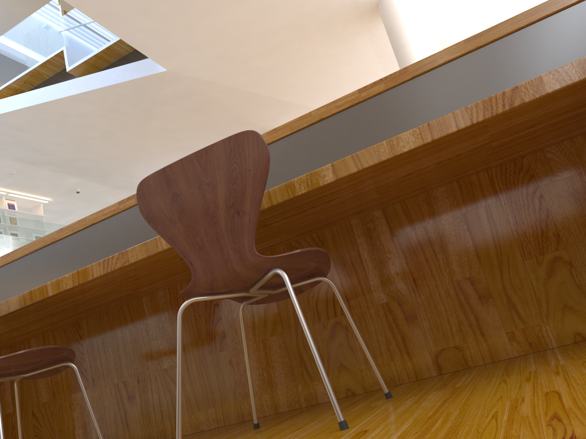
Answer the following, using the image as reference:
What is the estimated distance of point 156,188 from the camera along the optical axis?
4.19 feet

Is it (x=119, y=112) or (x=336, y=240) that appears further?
(x=119, y=112)

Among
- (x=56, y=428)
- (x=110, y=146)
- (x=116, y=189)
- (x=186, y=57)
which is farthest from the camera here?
(x=116, y=189)

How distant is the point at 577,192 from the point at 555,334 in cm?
41

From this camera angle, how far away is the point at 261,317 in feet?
6.04

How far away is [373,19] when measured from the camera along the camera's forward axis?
5.31 metres

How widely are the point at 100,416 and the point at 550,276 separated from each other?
1.77 metres

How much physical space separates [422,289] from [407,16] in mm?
3903

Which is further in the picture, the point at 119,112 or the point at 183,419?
the point at 119,112

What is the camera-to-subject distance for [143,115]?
700cm

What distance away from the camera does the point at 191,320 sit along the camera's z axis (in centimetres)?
197

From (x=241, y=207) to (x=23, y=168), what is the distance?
9.50m

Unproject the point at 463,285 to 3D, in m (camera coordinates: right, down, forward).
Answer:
(0.53, 0.20, 1.57)

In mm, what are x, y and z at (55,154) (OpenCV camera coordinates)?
(-4050, -1106, 8643)

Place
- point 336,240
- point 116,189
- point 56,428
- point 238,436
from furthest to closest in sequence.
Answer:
point 116,189
point 56,428
point 336,240
point 238,436

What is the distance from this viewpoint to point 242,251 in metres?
1.18

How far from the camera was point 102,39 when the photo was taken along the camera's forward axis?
6193mm

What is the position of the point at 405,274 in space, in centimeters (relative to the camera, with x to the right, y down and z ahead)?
(36, 18, 165)

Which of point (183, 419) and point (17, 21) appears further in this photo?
point (17, 21)

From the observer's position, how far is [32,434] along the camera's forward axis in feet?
7.30

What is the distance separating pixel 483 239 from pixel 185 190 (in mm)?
919

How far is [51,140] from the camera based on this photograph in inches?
313

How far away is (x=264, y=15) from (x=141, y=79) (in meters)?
1.79
